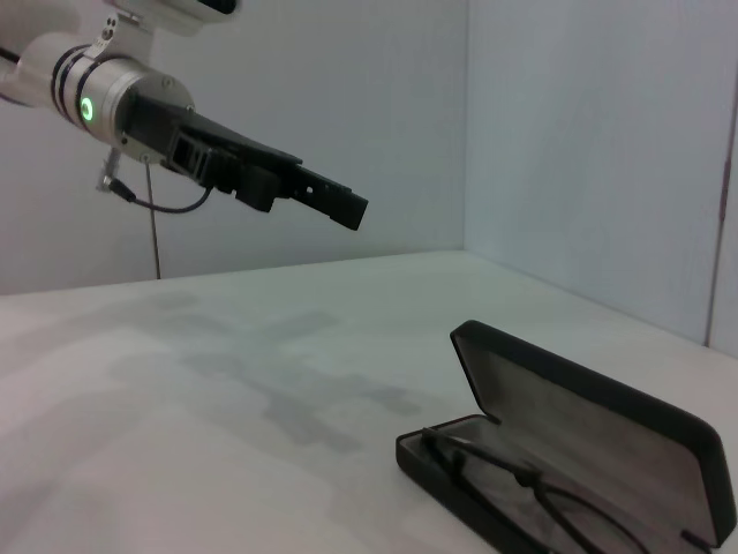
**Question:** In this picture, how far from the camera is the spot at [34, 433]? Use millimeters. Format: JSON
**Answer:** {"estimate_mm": 467}

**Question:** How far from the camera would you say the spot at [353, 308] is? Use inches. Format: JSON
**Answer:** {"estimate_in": 28.5}

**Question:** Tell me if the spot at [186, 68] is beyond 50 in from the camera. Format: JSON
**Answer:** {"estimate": false}

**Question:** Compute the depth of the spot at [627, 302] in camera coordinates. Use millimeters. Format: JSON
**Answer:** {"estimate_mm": 701}

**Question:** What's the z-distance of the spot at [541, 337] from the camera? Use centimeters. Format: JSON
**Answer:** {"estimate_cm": 64.9}

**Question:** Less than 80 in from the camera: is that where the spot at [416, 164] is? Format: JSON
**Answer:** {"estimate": true}

